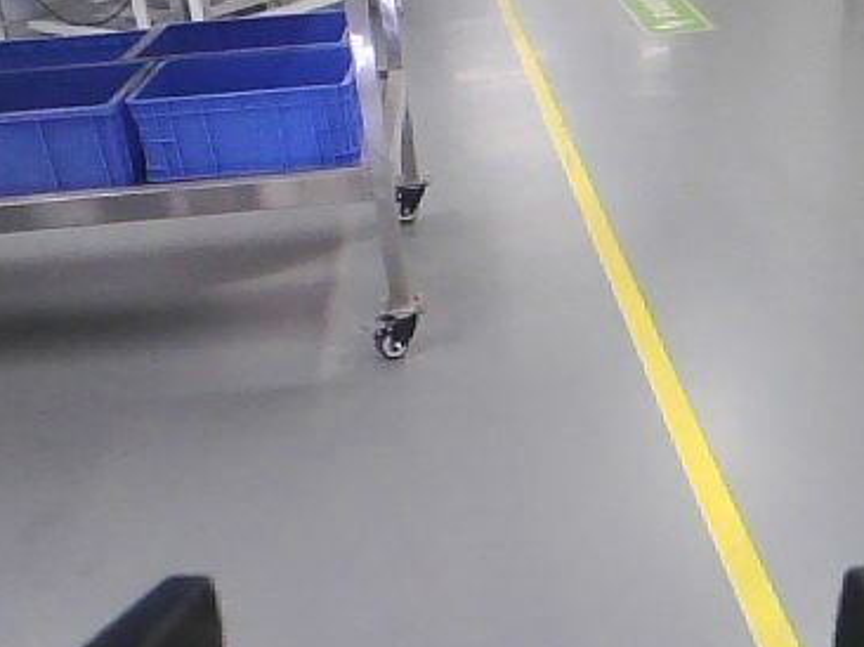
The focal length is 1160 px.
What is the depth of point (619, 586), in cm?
162.4
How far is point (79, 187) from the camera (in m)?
2.12
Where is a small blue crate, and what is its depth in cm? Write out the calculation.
Pixel: (256, 112)
Opposite edges: (137, 124), (358, 102)
Apparent size = √((358 - 137)² + (124 - 102)²) = 222 px
Real size ≈ 39.7 cm
Depth = focal length · real size / apparent size = 1160 · 39.7 / 222 = 207.4 cm
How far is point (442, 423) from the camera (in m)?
2.04
